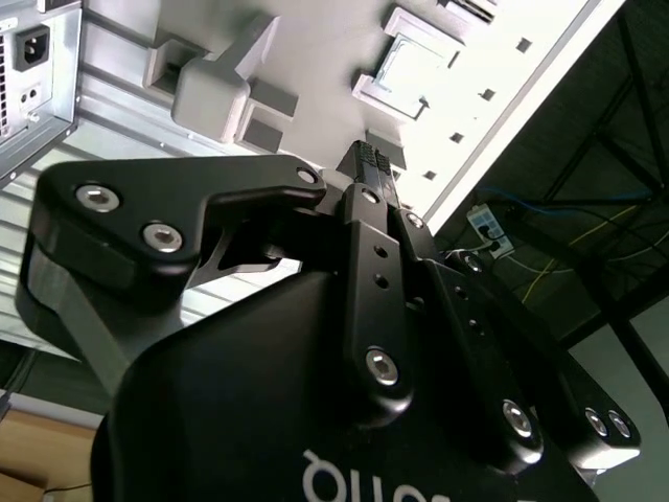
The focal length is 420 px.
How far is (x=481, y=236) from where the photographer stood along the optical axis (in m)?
1.447

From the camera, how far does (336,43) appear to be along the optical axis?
0.965 ft

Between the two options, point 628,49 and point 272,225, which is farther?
point 628,49

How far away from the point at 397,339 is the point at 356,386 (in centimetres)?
1.6

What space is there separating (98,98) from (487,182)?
46.91 inches

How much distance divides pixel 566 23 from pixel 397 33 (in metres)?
0.120

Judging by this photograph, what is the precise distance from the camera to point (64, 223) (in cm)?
6.9

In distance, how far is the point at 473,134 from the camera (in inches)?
13.44

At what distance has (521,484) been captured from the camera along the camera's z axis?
7.4 cm

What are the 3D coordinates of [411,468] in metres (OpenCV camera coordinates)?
(0.013, 0.035, 0.066)

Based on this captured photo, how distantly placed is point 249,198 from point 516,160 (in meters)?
1.317

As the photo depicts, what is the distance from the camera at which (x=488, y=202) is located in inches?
53.46

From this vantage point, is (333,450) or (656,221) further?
(656,221)

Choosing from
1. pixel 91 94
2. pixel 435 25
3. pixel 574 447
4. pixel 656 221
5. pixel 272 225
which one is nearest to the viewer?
pixel 574 447

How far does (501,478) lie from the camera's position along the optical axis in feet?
0.238

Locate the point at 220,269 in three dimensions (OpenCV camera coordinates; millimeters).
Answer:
(-29, 5, 107)

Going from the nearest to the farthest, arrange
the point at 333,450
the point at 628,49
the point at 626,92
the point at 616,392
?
the point at 333,450
the point at 628,49
the point at 626,92
the point at 616,392

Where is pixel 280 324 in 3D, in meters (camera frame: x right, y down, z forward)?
(-0.010, 0.014, 0.077)

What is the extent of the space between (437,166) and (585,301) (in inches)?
60.90

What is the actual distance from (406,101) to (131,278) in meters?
0.280

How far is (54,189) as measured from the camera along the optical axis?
0.233 ft

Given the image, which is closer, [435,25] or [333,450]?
[333,450]

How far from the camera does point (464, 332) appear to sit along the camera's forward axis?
89 millimetres
